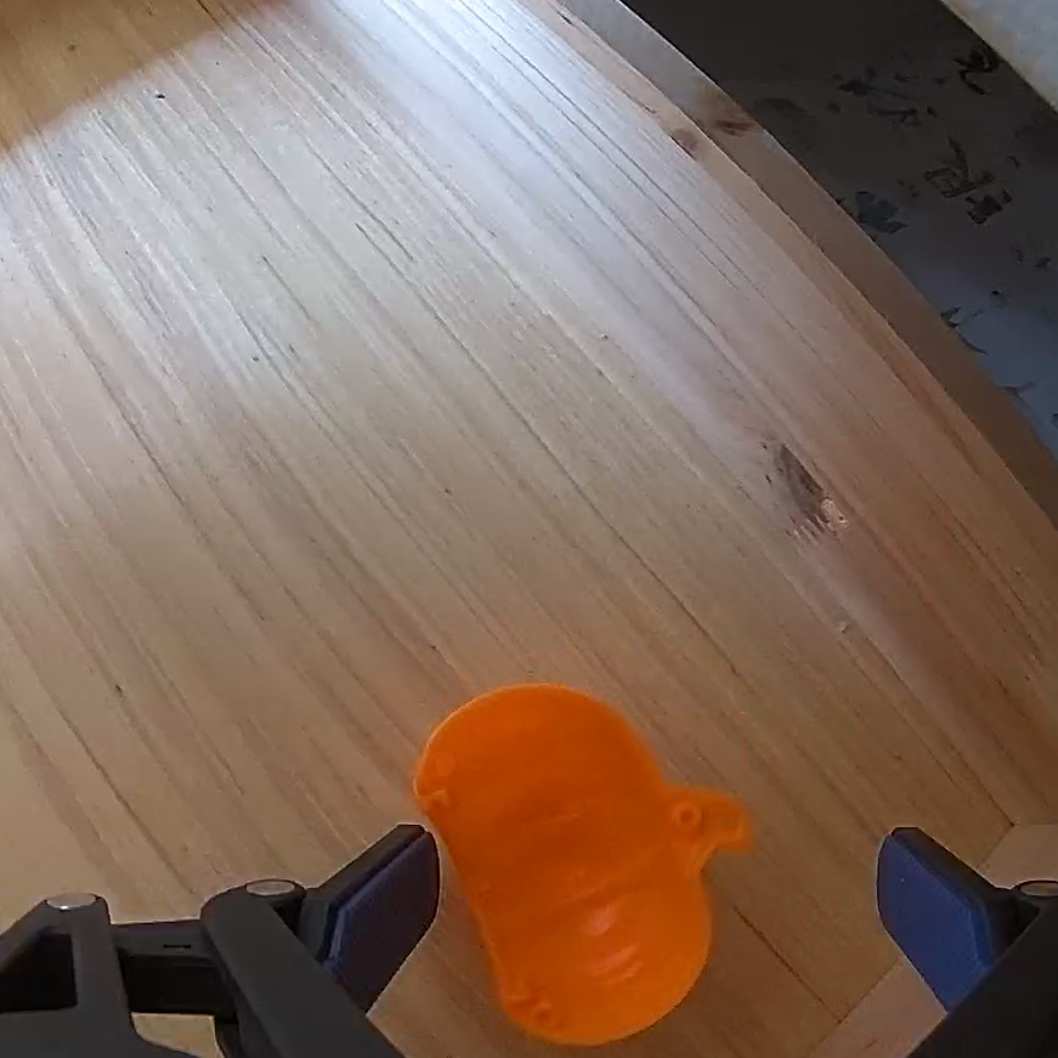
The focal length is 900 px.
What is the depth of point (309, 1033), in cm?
6.4
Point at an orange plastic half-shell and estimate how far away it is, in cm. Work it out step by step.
Pixel: (576, 864)
Opposite edges: (532, 684), (665, 1017)
Size in pixels = sqrt((665 - 532)^2 + (1017 - 684)^2) = 359 px
Real size: about 6.6 cm
Depth = focal length * real size / size in pixels = 900 * 6.6 / 359 = 16.5 cm
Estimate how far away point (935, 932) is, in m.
0.107
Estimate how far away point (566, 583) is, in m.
0.188
